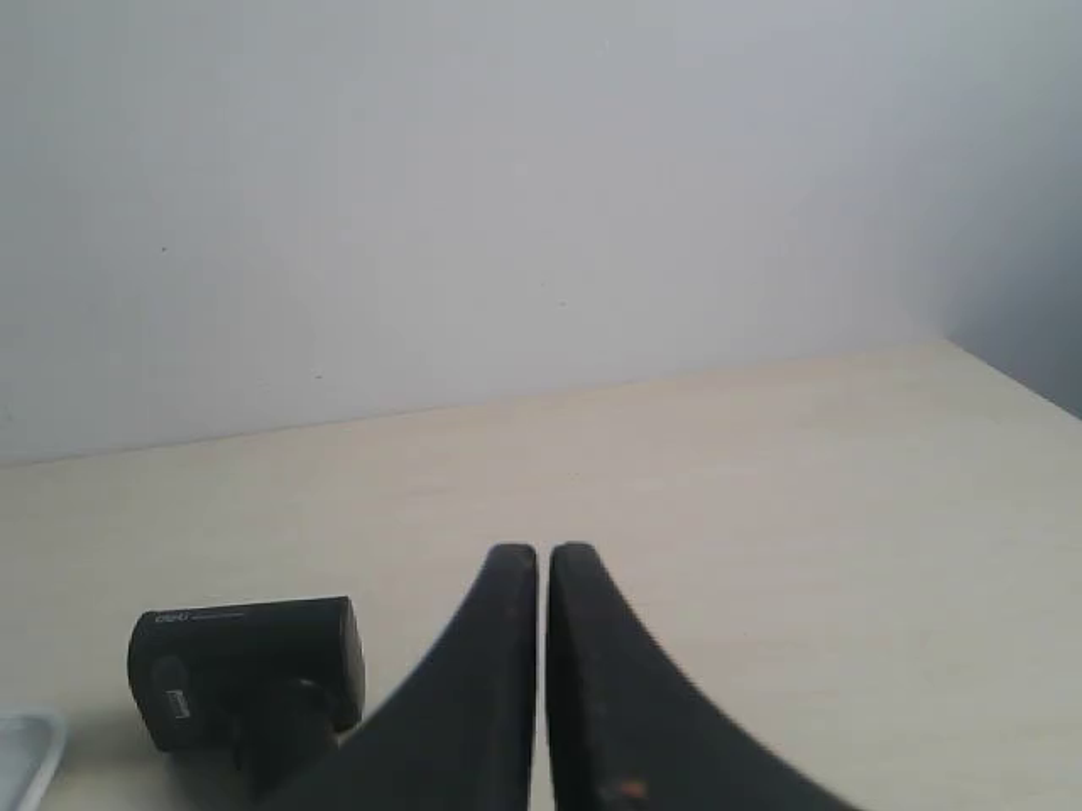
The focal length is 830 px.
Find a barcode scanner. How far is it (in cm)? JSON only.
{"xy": [261, 680], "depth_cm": 37.5}
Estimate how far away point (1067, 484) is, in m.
0.540
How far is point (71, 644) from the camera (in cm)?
49.0
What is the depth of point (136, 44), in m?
0.599
